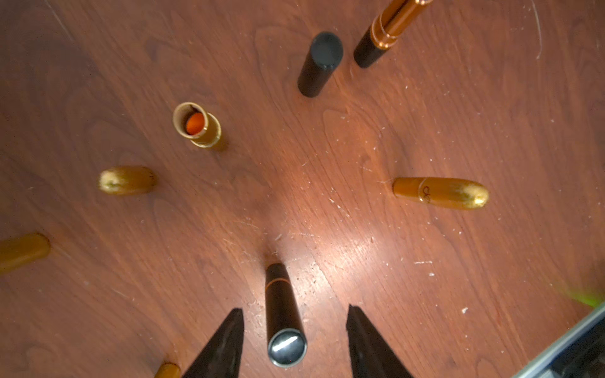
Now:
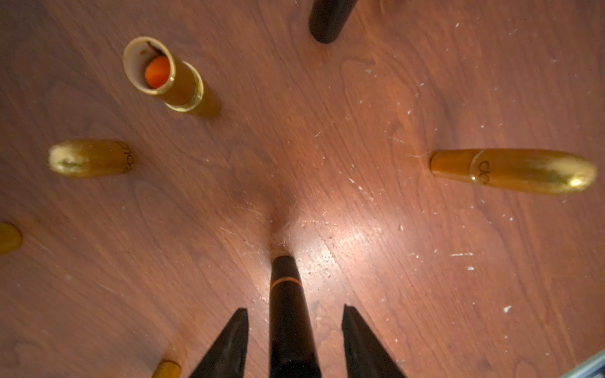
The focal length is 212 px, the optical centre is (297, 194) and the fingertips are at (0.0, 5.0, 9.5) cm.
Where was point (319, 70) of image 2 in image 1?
[305, 116]
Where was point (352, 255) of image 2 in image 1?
[333, 263]
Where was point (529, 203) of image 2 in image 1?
[472, 219]
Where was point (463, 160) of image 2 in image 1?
[414, 185]
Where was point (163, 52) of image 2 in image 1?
[199, 110]
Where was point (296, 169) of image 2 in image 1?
[287, 191]
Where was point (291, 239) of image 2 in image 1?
[282, 249]
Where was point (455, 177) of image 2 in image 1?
[410, 198]
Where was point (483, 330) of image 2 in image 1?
[447, 330]
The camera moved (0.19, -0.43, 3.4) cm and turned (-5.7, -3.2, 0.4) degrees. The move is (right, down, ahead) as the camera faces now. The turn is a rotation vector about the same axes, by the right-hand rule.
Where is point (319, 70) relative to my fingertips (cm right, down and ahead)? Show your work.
Match in image 1: (305, 116)
Lens distortion: small
With the camera's turn undone = (305, 116) rotated by (5.7, 3.2, -0.4) degrees = (317, 91)
Disparity in y = 91 − 70 = 21 px
Pixels from centre = 91 − 194 = -103 px
Depth = (focal length × move down − pixels from centre × move ahead) ÷ disparity = (212 × (-0.43) − (-103) × 3.4) ÷ 21 = (-91.16 − (-350.2)) ÷ 21 = 259.04 ÷ 21 = 12.3 cm
Right of the camera ≈ 1.2 cm
Down from the camera ≈ -6.7 cm
From the fingertips = (right, down, depth) − fingertips = (1.2, -6.7, 12.3) − (0.0, 5.0, 9.5) = (1.2, -11.7, 2.8) cm
Between the fingers? no
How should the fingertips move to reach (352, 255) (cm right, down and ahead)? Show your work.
Match in image 1: (333, 263)
Lens distortion: small, but non-square pixels can throw off triangulation
Estimated depth ≈ 15.9 cm
Right of the camera ≈ 4.1 cm
Down from the camera ≈ 4.3 cm
From the fingertips = (right, down, depth) − fingertips = (4.1, 4.3, 15.9) − (0.0, 5.0, 9.5) = (4.1, -0.7, 6.4) cm
Between the fingers? no
